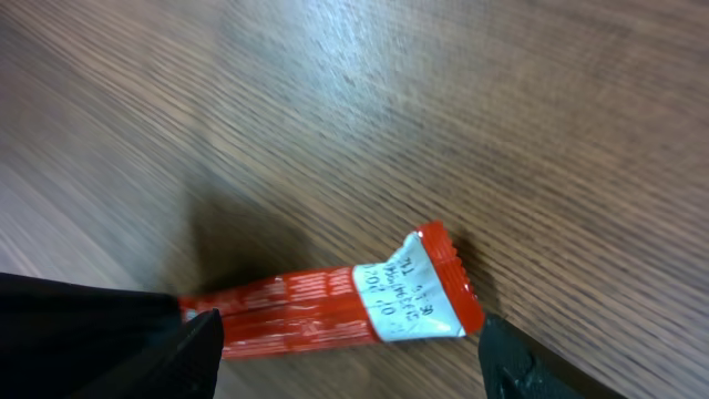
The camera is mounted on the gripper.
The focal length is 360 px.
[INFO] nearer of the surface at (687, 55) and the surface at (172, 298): the surface at (687, 55)
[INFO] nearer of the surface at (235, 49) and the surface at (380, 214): the surface at (380, 214)
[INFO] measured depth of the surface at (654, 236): 95 mm
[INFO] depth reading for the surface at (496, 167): 109 mm
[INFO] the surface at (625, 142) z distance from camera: 95 mm
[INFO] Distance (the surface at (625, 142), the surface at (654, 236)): 26 mm
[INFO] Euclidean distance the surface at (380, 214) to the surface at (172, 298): 114 mm
